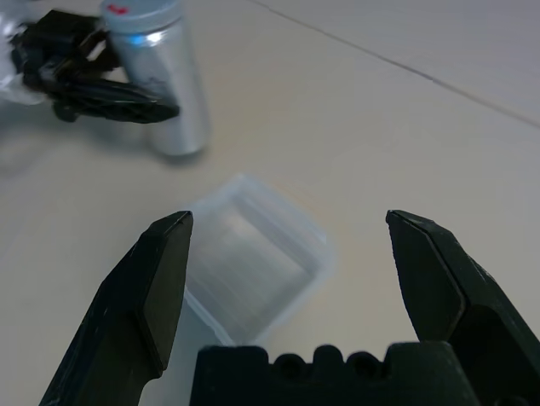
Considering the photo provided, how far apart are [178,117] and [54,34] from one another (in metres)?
0.12

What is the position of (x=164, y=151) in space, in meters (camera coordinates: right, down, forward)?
(-0.110, -0.054, 0.345)

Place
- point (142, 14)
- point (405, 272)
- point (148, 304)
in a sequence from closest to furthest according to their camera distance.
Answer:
point (148, 304), point (405, 272), point (142, 14)

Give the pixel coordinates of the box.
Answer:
(252, 263)

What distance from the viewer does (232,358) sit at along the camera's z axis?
0.06 meters

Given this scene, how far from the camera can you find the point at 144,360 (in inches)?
3.20

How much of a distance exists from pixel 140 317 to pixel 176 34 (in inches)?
9.95

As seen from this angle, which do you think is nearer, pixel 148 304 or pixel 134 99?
pixel 148 304

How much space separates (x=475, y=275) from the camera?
84mm

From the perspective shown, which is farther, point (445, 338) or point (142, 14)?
point (142, 14)

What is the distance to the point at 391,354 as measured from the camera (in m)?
0.06

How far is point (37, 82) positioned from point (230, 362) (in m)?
0.33

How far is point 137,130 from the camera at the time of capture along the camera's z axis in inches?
15.64

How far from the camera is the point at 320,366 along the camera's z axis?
0.200 ft

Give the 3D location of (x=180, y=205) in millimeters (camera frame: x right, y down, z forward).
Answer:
(-86, 3, 320)

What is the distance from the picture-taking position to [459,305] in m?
0.08

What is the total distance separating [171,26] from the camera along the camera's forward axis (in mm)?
257
